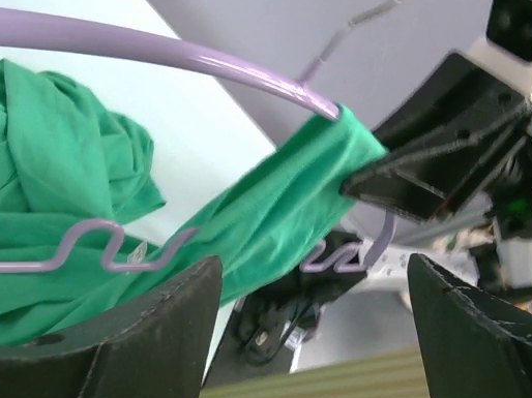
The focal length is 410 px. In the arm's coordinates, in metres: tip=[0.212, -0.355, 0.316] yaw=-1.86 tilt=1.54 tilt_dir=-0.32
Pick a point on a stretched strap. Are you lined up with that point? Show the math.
Stretched strap: pixel (264, 223)
Where the gripper would land, going straight down: (6, 393)
Error right in the image ~ 0.017 m
Error up in the image ~ 0.049 m
Image right, in the arm's axes = (cos(yaw), sin(yaw)) = (cos(-1.86), sin(-1.86)) = (-0.285, -0.958)
Image up, in the arm's axes = (-sin(yaw), cos(yaw)) = (0.958, -0.285)
Move = error right * image right + error up * image up = 0.017 * (-0.285, -0.958) + 0.049 * (0.958, -0.285) = (0.042, -0.030) m
Target = tip + move = (0.212, -0.355) + (0.042, -0.030) = (0.254, -0.385) m
Distance to move = sqrt(0.042**2 + (-0.030)**2) = 0.052 m
Lined up (within 0.02 m)? 0.052 >= 0.02, so no
